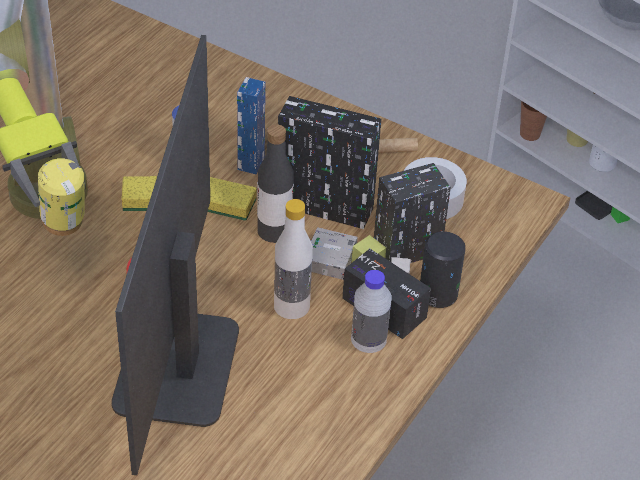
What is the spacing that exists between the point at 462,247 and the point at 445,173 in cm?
28.4

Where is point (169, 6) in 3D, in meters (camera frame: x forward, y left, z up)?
(4.082, 0.438, 0.680)

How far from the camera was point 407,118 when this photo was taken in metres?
3.772

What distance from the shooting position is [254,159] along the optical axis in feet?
8.254

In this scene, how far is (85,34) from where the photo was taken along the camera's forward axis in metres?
2.810

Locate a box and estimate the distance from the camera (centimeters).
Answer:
(331, 252), 237.2 centimeters

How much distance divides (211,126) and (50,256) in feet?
1.411

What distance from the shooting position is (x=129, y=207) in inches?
96.72

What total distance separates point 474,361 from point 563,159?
0.598 meters

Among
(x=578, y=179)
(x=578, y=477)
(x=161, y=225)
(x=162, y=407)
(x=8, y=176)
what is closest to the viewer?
(x=161, y=225)

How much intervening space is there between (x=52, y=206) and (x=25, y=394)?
0.349m

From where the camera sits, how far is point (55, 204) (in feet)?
6.513

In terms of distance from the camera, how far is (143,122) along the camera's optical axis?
103.55 inches

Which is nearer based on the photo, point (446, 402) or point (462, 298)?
point (462, 298)

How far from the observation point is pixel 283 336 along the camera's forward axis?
2.275 metres

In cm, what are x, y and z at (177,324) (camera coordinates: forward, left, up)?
(210.4, 21.4, -12.7)

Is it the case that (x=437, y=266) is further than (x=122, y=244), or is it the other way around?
(x=122, y=244)

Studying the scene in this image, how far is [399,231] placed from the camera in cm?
232.9

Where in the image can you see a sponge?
[231,199]
